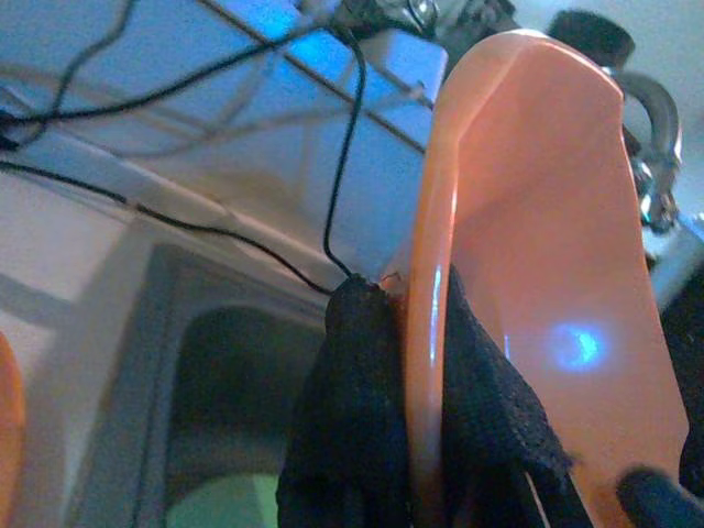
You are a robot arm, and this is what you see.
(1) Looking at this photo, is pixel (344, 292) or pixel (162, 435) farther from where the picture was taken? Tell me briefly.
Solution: Pixel (162, 435), by depth.
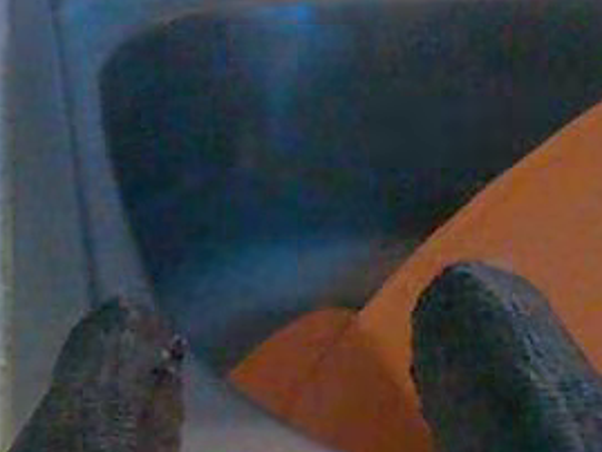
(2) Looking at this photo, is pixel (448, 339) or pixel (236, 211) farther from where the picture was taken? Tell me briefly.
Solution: Pixel (236, 211), by depth.
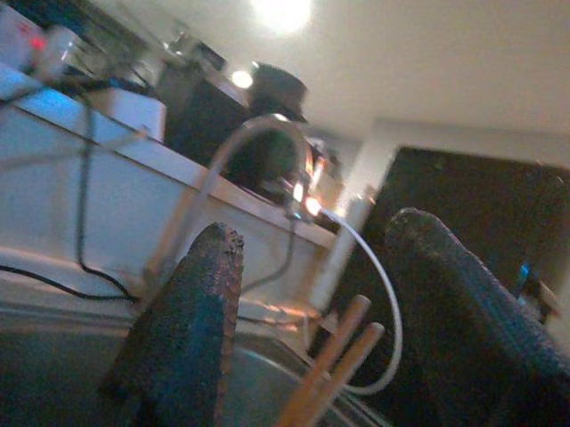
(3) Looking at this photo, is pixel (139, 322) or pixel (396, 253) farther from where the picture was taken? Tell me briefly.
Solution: Pixel (396, 253), by depth.
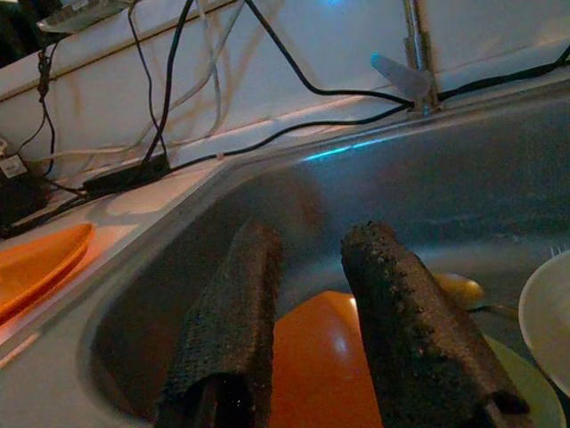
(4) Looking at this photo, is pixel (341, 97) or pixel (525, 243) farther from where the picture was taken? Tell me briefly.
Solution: Pixel (341, 97), by depth.
